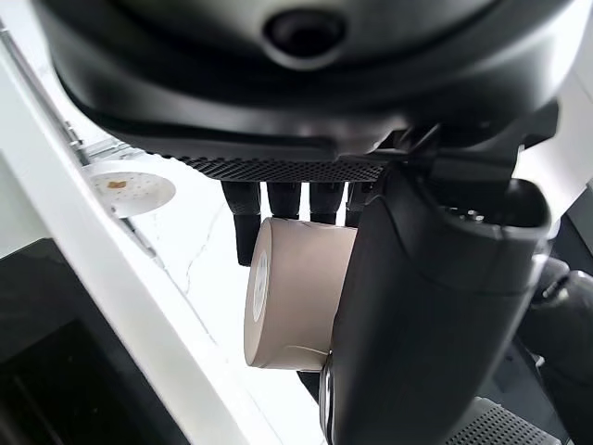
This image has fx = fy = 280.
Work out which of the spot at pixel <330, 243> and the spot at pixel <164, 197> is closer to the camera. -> The spot at pixel <330, 243> is in front.
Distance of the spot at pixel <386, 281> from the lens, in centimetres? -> Looks like 6.3 centimeters.
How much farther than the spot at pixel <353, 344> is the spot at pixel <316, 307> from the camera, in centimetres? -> Depth difference is 4.7 centimeters.
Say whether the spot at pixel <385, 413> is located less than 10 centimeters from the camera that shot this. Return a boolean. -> True
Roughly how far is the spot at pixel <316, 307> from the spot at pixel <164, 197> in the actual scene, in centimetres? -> Around 54.7 centimeters.
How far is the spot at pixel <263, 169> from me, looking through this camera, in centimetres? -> Maybe 9.4 centimeters.
